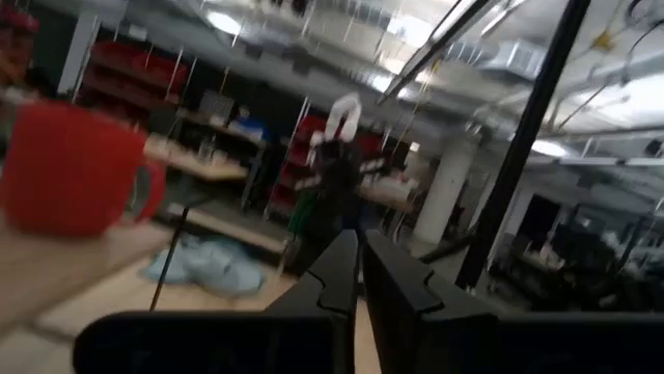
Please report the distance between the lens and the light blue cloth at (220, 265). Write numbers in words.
Sixty centimetres
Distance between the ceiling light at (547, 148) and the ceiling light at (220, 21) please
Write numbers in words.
Four hundred ninety-seven centimetres
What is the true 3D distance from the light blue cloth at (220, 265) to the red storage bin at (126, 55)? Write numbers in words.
Four hundred seventy-one centimetres
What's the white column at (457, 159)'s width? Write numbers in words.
Forty-two centimetres
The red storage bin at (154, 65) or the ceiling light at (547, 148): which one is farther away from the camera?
The ceiling light
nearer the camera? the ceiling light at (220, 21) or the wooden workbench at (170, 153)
The wooden workbench
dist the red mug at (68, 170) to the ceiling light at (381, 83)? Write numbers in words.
Four hundred seventy-eight centimetres
